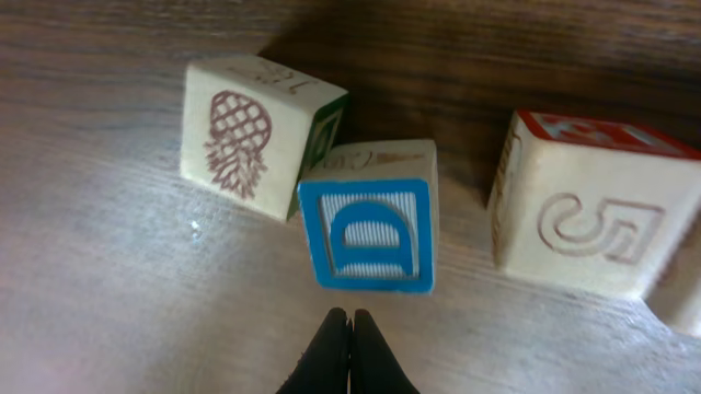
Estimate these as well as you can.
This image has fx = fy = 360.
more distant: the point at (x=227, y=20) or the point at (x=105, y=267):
The point at (x=105, y=267)
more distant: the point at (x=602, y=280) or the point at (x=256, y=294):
The point at (x=256, y=294)
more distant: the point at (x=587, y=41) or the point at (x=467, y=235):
The point at (x=467, y=235)
